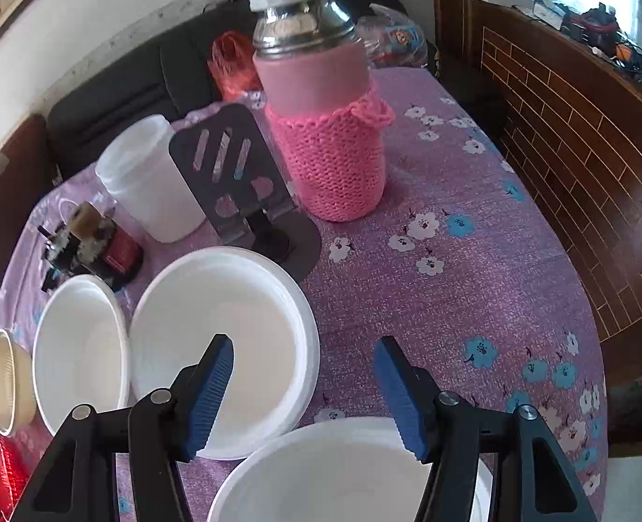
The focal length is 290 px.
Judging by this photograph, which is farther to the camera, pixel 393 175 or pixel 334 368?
pixel 393 175

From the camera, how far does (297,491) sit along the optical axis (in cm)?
12.3

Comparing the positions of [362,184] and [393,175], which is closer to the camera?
[362,184]

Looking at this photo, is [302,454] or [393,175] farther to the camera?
[393,175]

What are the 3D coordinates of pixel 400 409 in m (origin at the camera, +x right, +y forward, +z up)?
(0.026, 0.081, -0.047)

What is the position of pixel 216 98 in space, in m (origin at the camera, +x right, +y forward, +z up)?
(-0.408, 0.973, 0.655)

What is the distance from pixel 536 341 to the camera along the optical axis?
15.3 centimetres

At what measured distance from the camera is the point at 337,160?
0.178 meters

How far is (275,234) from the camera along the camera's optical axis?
24.4cm

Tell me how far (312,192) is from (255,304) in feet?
0.301

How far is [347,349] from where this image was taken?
188mm

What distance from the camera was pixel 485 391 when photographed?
0.150 m

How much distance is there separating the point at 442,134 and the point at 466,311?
0.638 ft

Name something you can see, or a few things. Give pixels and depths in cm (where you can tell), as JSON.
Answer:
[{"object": "small bowl", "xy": [340, 479], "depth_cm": 13.1}, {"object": "brick-patterned cabinet", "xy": [587, 137]}, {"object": "pink-sleeved thermos", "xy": [321, 118], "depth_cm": 15.1}, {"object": "white tub", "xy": [153, 180], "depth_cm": 20.4}, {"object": "black phone stand", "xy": [236, 176], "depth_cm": 17.6}]

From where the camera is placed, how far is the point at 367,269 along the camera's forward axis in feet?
0.700

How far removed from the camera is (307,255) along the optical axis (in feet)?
0.761

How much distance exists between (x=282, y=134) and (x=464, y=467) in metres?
0.185

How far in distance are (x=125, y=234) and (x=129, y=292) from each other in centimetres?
5.9
